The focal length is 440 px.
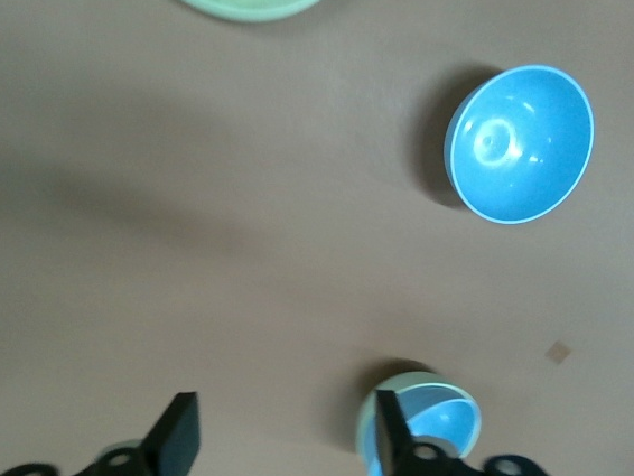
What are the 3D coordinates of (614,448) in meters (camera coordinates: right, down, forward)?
(0.417, 0.296, 0.601)

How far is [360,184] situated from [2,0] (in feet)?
1.05

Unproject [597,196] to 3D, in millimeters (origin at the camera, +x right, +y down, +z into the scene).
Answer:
(302, -45, 466)

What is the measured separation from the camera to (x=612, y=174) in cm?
46.0

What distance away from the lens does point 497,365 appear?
0.52 m

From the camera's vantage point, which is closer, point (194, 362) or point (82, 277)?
point (82, 277)

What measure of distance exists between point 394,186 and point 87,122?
0.28m

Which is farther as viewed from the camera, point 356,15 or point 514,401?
point 514,401

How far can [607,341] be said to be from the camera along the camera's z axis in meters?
0.54

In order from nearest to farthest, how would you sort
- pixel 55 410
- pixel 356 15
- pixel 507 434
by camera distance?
1. pixel 356 15
2. pixel 55 410
3. pixel 507 434

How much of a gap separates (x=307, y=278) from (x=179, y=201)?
145 mm

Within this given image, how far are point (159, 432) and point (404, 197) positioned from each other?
34.8 cm

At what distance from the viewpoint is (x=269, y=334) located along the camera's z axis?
0.46m

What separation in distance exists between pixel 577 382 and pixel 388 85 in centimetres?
44.9

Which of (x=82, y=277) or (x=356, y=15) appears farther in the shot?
(x=82, y=277)

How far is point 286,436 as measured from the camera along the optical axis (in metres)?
0.50

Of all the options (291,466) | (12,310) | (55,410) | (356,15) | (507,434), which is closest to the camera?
(356,15)

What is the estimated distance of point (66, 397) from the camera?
44.1cm

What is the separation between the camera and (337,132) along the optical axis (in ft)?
1.31

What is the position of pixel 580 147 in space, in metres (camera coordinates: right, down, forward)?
(0.241, -0.083, 0.397)

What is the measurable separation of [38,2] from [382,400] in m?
0.38

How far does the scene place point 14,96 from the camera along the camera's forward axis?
0.35 m

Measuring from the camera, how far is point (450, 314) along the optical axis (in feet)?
1.59
